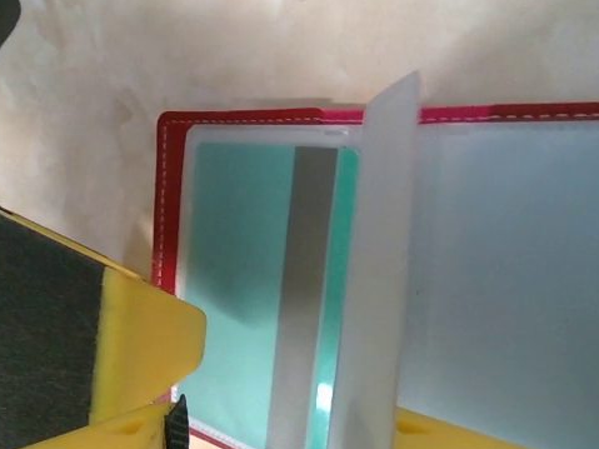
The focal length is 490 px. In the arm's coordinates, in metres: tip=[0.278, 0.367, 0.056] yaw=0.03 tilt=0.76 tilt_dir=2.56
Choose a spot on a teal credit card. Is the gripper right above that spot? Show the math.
Teal credit card: pixel (264, 248)
Where the gripper would land: (375, 368)
Error right in the picture ≈ -0.027 m
Error up in the picture ≈ 0.032 m
Picture right, in the arm's axes = (cos(yaw), sin(yaw)) = (cos(0.03), sin(0.03)) = (1.000, 0.030)
Picture up, in the arm's axes = (-sin(yaw), cos(yaw)) = (-0.030, 1.000)
Move = error right × picture right + error up × picture up = -0.027 × (1.000, 0.030) + 0.032 × (-0.030, 1.000) = (-0.028, 0.031) m
Goal = tip + move = (0.278, 0.367) + (-0.028, 0.031) = (0.250, 0.398) m
Distance to move = √((-0.028)² + 0.031²) = 0.042 m
Lined up (within 0.02 m)? 0.042 ≥ 0.02, so no
